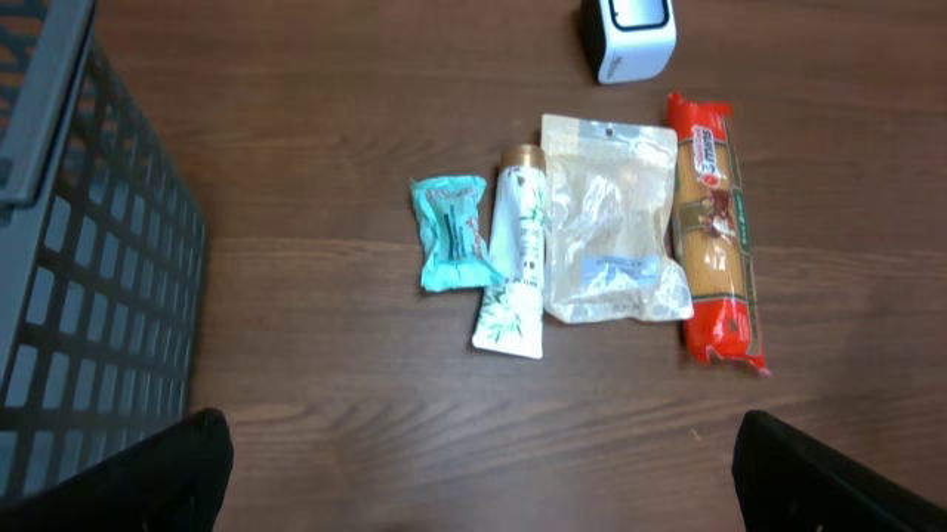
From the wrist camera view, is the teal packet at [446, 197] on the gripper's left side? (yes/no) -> yes
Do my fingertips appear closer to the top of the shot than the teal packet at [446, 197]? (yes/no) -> no
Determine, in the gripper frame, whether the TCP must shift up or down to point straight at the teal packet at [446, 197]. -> down
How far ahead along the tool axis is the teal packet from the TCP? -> 15.5 in
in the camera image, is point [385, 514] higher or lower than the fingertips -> lower
